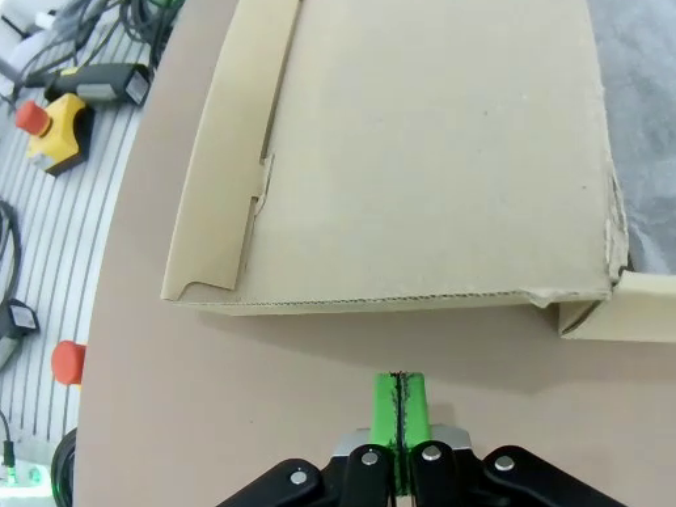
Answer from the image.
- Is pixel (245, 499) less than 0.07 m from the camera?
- nope
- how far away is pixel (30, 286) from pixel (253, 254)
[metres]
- 0.428 m
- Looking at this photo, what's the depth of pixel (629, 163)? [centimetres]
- 16.9 cm
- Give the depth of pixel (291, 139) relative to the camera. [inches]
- 11.4 in
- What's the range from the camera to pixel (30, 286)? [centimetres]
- 52.5 cm
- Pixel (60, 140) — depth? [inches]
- 20.0 in
